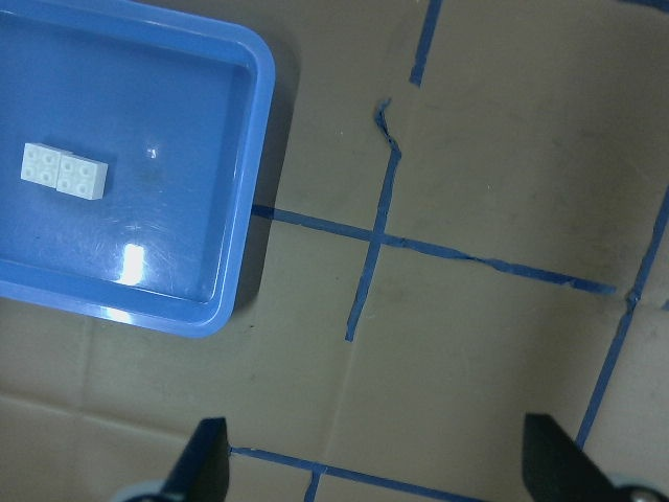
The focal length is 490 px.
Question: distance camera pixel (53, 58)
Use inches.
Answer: ~16.2 in

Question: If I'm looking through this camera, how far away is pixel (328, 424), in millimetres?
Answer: ~467 mm

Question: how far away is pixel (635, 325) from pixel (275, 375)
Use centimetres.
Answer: ~33.1 cm

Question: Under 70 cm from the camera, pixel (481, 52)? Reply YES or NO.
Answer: YES

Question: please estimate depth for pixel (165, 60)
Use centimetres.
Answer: ~40.7 cm

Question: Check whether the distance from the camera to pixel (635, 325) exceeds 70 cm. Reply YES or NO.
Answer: NO

